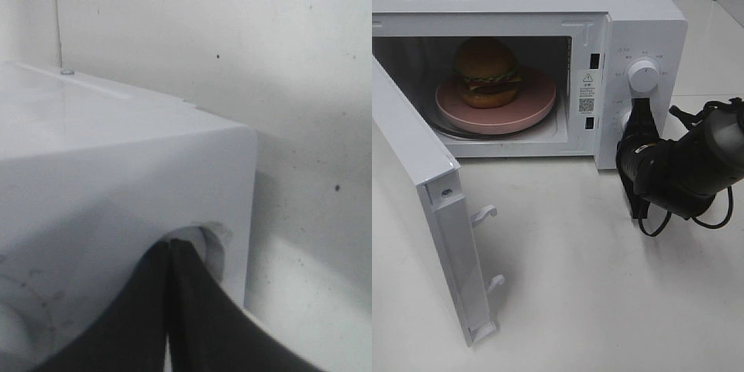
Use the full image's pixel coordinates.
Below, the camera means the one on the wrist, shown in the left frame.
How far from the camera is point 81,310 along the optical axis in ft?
0.33

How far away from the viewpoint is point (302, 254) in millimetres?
139

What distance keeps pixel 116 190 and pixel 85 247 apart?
0.02 meters

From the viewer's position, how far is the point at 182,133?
0.11 m

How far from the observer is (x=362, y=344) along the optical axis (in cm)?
12.6

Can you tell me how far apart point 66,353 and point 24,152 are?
43 millimetres

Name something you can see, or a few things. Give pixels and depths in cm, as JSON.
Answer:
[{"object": "round button", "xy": [188, 234], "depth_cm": 11.6}]

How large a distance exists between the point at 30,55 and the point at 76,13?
0.503 ft

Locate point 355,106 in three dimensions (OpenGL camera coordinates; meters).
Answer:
(0.048, 0.023, -0.112)

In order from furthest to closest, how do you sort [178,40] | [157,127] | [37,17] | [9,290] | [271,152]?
1. [37,17]
2. [178,40]
3. [271,152]
4. [157,127]
5. [9,290]

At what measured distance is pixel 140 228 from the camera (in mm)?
105

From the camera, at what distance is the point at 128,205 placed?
10.0cm

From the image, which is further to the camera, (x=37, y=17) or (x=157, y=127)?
(x=37, y=17)

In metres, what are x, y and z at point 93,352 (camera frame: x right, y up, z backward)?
(-0.015, -0.027, -0.065)

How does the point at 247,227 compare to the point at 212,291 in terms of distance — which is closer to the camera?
the point at 212,291

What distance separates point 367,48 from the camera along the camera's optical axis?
10.6cm

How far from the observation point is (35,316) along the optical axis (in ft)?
0.31

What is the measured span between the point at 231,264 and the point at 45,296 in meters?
0.06
